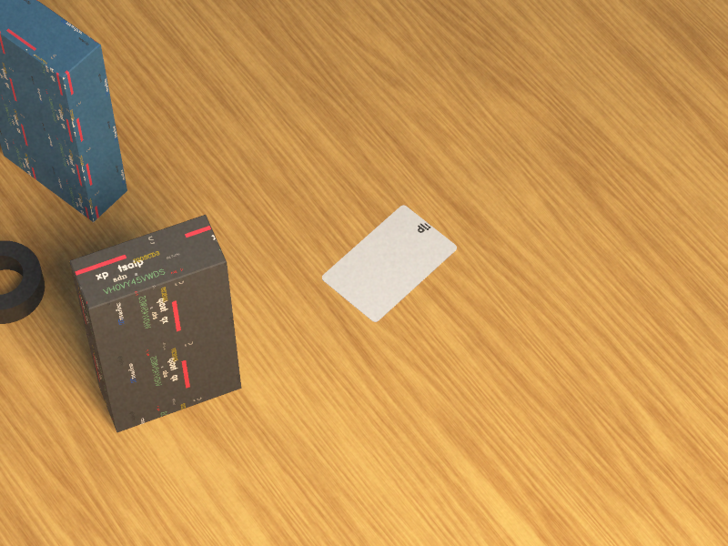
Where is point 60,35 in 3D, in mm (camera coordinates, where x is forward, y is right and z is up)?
(1396, -199, 156)

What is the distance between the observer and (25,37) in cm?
139.5

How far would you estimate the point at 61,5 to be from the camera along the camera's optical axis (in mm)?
1631

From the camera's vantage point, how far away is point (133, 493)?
1.414m

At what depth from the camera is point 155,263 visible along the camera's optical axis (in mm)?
1313

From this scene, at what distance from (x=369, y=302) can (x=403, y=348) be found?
0.043 m

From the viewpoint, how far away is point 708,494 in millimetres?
1411

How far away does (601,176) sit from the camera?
154.5 cm

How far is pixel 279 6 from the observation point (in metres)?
1.628

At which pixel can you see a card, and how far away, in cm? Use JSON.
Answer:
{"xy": [389, 263], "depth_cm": 150.6}

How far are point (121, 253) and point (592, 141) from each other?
0.409m

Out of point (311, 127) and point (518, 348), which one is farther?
point (311, 127)

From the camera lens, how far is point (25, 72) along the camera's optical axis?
1.416m

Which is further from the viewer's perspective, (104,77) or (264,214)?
(264,214)

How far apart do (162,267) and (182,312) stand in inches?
1.69

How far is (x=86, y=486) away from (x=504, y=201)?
1.196 ft

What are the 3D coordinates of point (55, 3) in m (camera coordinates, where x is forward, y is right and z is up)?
(1.632, -0.236, 0.207)

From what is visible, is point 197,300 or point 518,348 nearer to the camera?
point 197,300
